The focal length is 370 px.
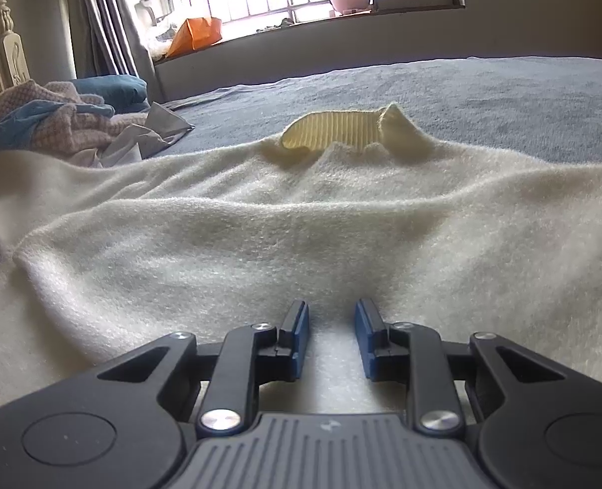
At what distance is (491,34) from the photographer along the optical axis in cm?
116.6

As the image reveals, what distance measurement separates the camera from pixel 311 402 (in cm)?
11.6

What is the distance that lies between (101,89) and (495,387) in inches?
39.25

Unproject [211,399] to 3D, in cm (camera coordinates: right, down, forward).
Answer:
(-1.8, 3.0, 6.6)

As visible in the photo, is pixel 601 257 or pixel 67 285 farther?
pixel 67 285

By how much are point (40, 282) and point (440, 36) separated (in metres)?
1.537

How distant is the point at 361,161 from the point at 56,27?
1.778 metres

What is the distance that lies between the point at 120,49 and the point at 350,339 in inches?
72.11

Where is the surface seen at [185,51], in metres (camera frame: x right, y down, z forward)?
(-0.588, -0.941, 1.595)

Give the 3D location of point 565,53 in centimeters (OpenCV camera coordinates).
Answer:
(106.2, -77.6, 107.0)

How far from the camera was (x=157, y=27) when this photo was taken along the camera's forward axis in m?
1.813

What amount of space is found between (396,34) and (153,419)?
156.4 centimetres

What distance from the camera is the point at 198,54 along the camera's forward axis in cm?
154.0

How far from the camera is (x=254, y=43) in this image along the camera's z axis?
145.1 cm

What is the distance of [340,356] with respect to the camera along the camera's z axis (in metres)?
0.127

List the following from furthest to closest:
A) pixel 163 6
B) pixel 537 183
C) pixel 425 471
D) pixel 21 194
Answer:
pixel 163 6
pixel 21 194
pixel 537 183
pixel 425 471

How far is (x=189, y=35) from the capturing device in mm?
1563

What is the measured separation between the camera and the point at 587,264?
4.26 inches

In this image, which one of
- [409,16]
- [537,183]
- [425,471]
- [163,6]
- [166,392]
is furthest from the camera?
[163,6]

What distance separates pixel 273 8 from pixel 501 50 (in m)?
1.451

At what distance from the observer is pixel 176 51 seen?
5.277 ft

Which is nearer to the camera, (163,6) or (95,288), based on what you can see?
(95,288)

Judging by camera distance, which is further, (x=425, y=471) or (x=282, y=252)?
(x=282, y=252)
